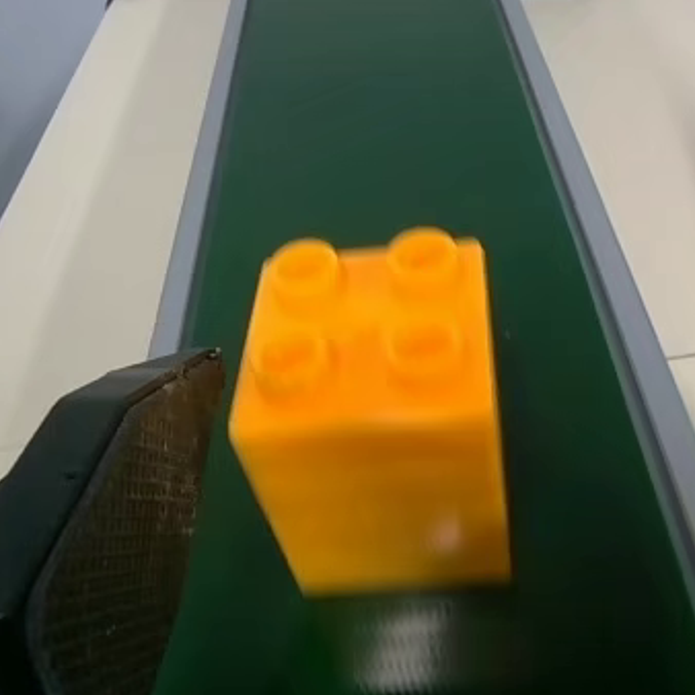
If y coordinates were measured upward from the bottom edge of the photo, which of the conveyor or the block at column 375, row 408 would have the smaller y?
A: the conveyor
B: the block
B
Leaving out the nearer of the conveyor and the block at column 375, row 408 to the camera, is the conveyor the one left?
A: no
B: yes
B
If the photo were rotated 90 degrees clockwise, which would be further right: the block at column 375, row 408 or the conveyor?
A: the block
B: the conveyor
B
